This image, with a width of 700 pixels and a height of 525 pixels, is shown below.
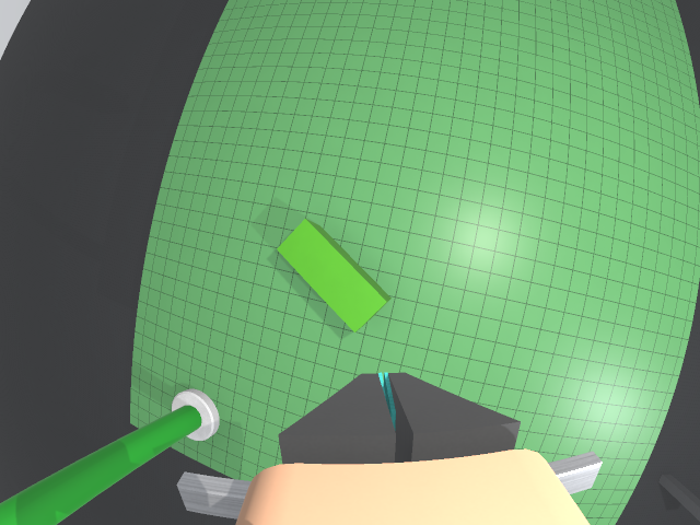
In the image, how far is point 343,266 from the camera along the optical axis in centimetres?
42.0

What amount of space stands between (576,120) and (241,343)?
61.1cm

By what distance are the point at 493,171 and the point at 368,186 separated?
0.177m

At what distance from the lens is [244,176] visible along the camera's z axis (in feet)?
1.719

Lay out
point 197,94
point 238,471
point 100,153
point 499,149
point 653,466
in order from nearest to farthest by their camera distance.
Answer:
point 499,149 → point 238,471 → point 197,94 → point 653,466 → point 100,153

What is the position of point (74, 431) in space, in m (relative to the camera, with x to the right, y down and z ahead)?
(-1.607, 0.987, 1.467)

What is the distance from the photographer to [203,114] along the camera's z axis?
548 mm

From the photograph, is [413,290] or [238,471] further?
[238,471]

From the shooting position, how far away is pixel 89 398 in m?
1.432

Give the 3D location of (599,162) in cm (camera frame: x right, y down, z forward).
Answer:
(36.5, -14.6, 41.5)

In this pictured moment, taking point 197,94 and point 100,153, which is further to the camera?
point 100,153

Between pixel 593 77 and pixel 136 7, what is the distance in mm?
2404

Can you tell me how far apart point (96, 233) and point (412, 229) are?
1.650 meters

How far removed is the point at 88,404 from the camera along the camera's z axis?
143.4 cm

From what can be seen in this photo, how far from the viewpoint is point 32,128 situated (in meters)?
1.682

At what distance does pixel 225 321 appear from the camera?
1.709 feet

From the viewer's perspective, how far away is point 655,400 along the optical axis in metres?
0.377
